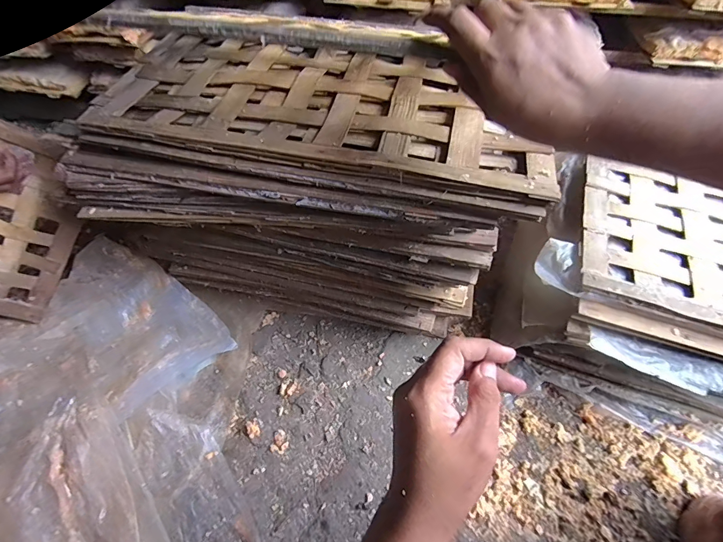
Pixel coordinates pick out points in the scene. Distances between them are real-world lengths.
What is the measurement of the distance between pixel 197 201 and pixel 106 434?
37.7 cm

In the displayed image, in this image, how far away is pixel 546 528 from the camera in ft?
1.763

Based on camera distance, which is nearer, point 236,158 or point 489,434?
point 489,434

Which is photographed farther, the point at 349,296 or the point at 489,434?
the point at 349,296

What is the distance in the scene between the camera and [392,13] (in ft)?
2.282

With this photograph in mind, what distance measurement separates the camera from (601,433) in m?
0.607

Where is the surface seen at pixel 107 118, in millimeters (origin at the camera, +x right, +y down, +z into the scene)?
(-296, -178, 442)

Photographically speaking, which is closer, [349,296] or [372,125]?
[372,125]

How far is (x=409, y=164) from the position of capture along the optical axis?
0.394 m

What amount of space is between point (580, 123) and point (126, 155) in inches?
18.83

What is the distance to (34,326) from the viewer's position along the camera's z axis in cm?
70.9

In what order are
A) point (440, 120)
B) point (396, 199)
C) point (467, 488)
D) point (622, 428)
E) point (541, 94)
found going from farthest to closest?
point (622, 428) > point (440, 120) > point (396, 199) > point (541, 94) > point (467, 488)

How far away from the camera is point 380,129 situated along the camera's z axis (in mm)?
437

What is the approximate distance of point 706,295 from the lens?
1.670 ft

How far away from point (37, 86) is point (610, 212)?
1258 mm

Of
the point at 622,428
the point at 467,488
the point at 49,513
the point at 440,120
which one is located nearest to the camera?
the point at 467,488

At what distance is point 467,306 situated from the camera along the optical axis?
2.025 feet

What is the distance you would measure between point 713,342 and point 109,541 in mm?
832

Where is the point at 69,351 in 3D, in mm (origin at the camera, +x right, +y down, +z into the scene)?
(-502, 138, 651)

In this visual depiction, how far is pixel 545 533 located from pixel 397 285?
16.00 inches

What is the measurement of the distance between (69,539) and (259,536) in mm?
251

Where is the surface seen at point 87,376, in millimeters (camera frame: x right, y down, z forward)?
(-438, 168, 605)

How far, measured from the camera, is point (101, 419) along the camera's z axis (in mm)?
568
